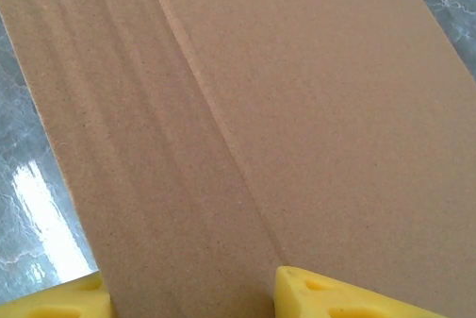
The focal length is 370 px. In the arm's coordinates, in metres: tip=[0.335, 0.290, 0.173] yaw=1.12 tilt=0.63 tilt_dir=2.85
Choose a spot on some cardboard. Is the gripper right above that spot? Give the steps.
Cardboard: at (258, 104)
Spot straight below the gripper: (206, 284)
Gap right in the picture ≈ 0.015 m
Gap up in the picture ≈ 0.055 m
Picture right, in the arm's axes = (cos(yaw), sin(yaw)) = (cos(1.12), sin(1.12)) = (0.436, 0.900)
Picture up, in the arm's axes = (-sin(yaw), cos(yaw)) = (-0.900, 0.436)
Move = gap right × picture right + gap up × picture up = 0.015 × (0.436, 0.900) + 0.055 × (-0.900, 0.436) = (-0.043, 0.037) m
Goal = tip + move = (0.335, 0.290) + (-0.043, 0.037) = (0.292, 0.327) m
Distance to move = √((-0.043)² + 0.037²) = 0.057 m
Lined up (within 0.02 m)? 0.057 ≥ 0.02, so no
